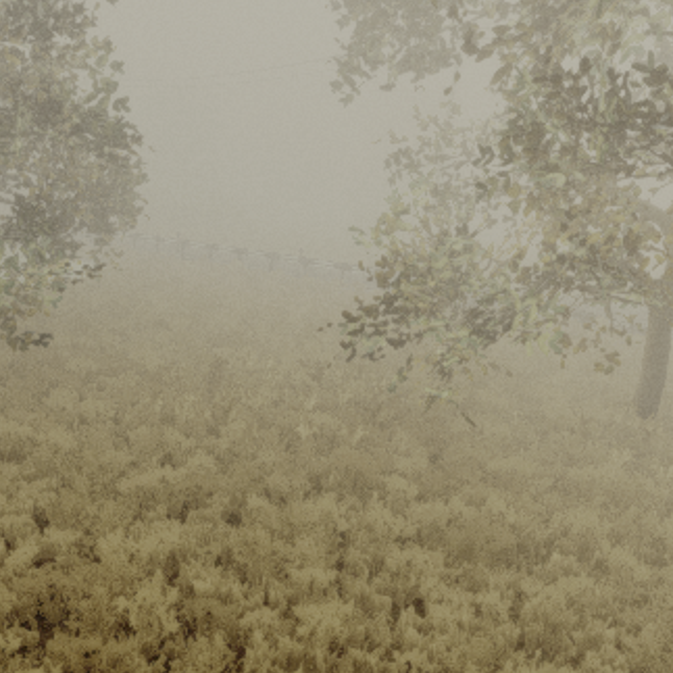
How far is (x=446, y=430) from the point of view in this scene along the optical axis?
11.5 metres

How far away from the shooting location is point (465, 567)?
6.93m

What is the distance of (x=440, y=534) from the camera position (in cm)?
818

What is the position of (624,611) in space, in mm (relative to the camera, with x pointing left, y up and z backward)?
(-2936, -2893, -7100)

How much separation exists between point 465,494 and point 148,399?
17.2 feet

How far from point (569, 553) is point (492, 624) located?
7.69 feet

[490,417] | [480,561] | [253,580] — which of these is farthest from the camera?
[490,417]

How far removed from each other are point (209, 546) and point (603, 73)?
243 inches

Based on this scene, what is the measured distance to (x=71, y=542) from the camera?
6.82 metres

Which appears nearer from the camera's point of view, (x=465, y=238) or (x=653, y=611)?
(x=653, y=611)

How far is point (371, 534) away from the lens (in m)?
7.75

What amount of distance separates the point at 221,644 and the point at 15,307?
26.0ft

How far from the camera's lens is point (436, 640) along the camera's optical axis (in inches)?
230

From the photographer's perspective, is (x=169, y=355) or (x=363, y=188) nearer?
(x=169, y=355)

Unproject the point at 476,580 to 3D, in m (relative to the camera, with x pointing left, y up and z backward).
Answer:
(-1.50, -2.70, -7.30)

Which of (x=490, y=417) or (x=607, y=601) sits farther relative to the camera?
(x=490, y=417)

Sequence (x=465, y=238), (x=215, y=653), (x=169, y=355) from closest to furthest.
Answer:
1. (x=215, y=653)
2. (x=465, y=238)
3. (x=169, y=355)

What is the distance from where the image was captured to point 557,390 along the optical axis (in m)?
14.1

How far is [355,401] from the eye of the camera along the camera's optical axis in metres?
12.8

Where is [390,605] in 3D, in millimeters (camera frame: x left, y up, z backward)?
(-542, -2741, -6582)

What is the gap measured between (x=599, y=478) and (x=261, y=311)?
1315 cm

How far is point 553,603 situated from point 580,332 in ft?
55.3

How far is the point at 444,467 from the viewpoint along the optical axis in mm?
10629
